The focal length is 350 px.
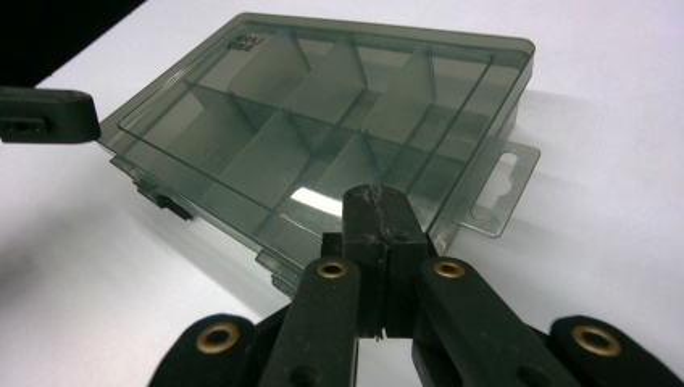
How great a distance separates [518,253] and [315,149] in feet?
0.37

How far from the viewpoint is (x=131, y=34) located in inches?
16.21

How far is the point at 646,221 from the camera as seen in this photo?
5.47 inches

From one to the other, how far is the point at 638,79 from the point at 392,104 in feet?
0.41

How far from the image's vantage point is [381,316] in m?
0.08

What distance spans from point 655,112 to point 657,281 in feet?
0.28

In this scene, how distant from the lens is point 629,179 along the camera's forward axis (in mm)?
150

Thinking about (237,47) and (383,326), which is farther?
(237,47)

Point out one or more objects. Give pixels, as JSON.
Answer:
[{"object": "box", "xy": [323, 121]}]

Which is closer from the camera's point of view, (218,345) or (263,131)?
(218,345)

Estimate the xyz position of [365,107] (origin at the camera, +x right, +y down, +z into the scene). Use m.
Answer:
(0.015, -0.054, 0.223)

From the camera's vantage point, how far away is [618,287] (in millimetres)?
130

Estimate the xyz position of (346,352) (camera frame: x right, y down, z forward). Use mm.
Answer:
(1, 23, 50)

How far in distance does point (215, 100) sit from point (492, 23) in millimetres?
186

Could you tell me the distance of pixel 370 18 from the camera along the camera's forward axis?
28.0cm

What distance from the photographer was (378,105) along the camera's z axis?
0.16 m

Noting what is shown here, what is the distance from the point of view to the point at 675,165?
147 millimetres

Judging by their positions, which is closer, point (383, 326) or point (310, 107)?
point (383, 326)
